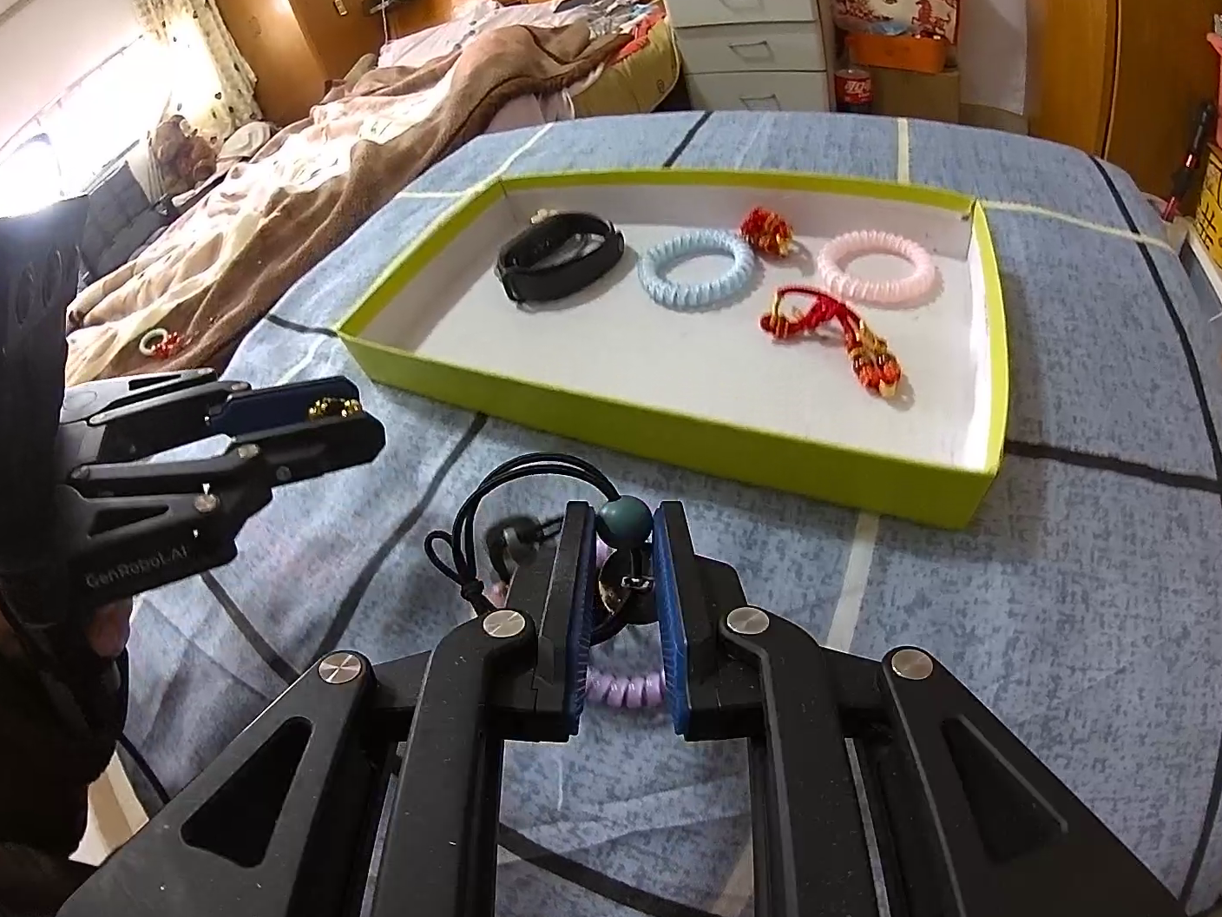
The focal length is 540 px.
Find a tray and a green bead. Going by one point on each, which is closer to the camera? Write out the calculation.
Tray: at (701, 392), depth ≈ 19.5 cm
Green bead: at (624, 522), depth ≈ 11.3 cm
Compare the depths: 11.3 < 19.5
Closer to the camera: green bead
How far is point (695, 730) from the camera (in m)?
0.062
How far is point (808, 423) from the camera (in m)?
0.174
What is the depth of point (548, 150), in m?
0.411
